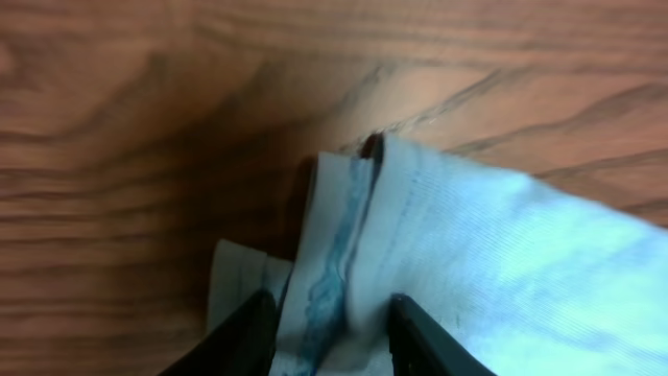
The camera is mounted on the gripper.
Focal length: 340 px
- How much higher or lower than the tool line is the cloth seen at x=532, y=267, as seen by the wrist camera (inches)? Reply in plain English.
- According to the wrist camera, the cloth seen at x=532, y=267 sits relative to the claw's center line at 0.4 inches up.
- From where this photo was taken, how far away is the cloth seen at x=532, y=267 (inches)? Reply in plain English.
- The z-distance from the camera to the cloth seen at x=532, y=267 is 3.8 inches.
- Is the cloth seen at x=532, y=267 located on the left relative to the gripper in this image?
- No.
